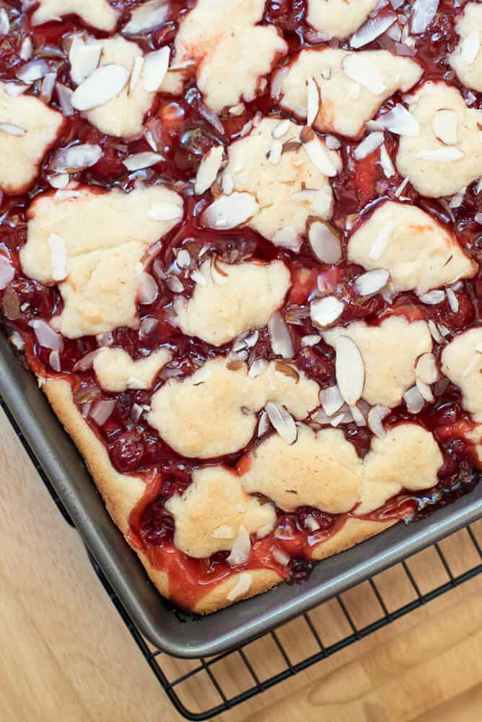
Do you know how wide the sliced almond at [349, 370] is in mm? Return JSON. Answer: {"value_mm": 9}
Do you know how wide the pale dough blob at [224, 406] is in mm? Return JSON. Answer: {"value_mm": 29}
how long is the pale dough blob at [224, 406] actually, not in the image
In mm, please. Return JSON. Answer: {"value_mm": 53}
